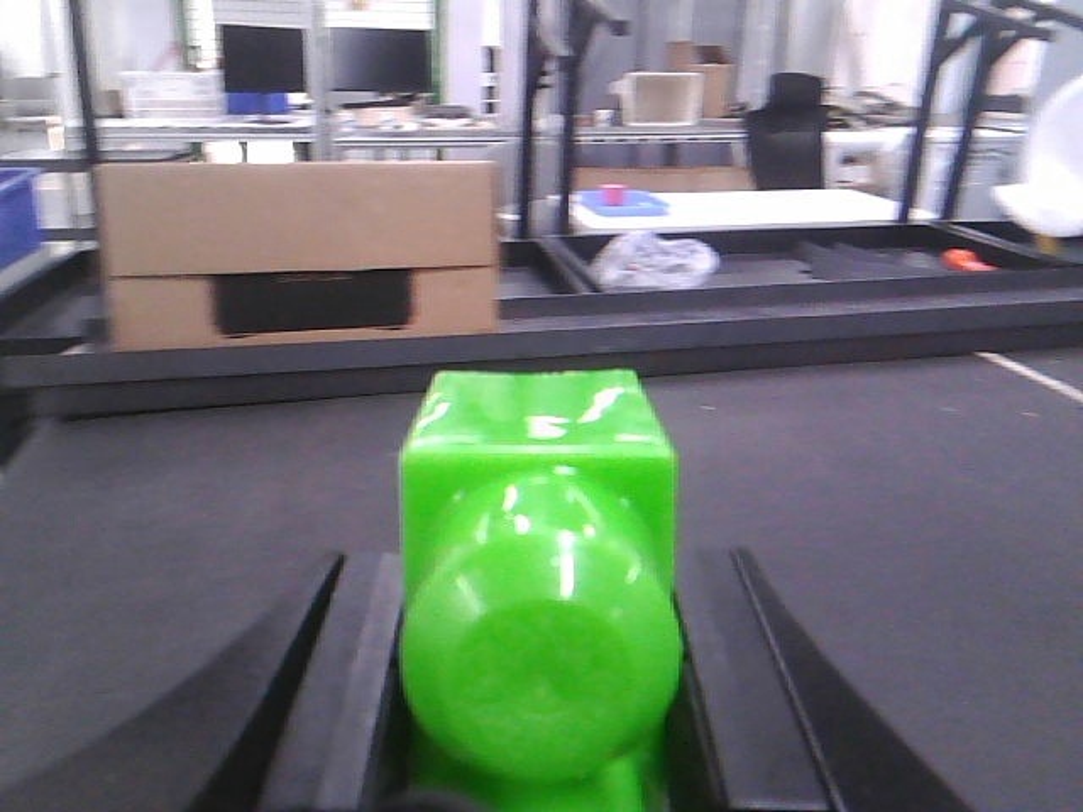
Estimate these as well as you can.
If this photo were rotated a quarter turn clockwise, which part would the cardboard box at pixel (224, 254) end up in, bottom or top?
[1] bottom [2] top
[2]
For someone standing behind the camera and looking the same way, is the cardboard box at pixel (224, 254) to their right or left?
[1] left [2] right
[1]
